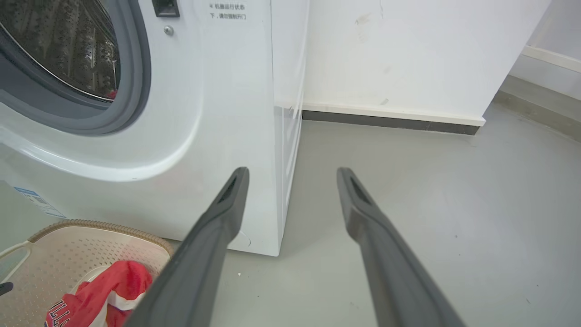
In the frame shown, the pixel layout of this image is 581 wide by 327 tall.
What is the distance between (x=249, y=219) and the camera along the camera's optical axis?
38.9cm

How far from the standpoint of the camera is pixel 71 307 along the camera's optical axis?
34.0 cm

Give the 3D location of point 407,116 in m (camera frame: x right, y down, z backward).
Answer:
(0.445, -0.167, -0.833)

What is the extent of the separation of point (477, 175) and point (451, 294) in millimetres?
431

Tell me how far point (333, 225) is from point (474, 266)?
0.330 metres

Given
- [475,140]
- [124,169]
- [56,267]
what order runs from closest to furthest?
[124,169] → [56,267] → [475,140]

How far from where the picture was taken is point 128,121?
0.296m

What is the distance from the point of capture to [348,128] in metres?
0.889

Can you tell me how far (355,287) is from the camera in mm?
464

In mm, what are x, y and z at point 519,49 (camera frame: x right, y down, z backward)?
(698, -337, -636)

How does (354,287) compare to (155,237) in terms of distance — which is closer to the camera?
(155,237)

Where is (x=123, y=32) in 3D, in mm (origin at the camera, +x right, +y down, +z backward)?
(-164, -126, -213)

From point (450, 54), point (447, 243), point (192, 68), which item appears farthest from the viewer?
point (450, 54)

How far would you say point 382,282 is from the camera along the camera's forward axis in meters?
0.063

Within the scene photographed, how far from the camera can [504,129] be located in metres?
0.882

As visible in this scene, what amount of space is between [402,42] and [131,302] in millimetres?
930

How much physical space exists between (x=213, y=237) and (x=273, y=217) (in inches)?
12.26

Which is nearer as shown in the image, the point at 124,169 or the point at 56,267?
the point at 124,169

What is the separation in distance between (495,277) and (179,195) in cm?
68.5

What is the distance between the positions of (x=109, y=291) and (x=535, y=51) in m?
1.726

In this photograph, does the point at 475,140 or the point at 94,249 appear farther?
the point at 475,140

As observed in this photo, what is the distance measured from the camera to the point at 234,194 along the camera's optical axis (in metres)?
0.091

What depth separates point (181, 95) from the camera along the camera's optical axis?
0.256 meters
